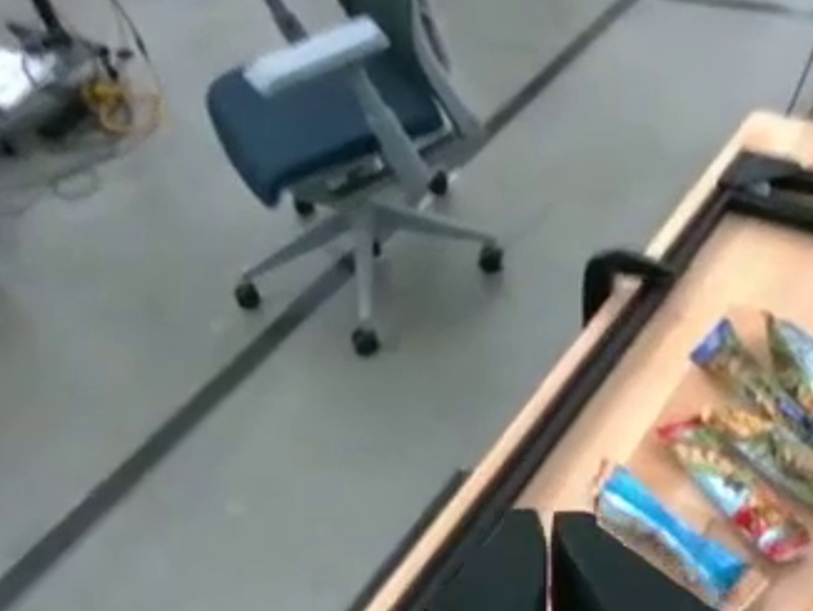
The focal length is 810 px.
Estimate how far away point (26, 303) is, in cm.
223.6
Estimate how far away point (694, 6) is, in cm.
280.3
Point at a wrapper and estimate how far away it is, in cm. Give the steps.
Position in the image: (731, 487)
Endpoints: (675, 425), (796, 558)
Span in the image = √((796 - 675)² + (558 - 425)²) = 180 px
Real span ≈ 12.9 cm
Distance from the camera = focal length · real span / span in the image = 810 · 12.9 / 180 = 58.0 cm
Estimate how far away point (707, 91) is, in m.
2.442
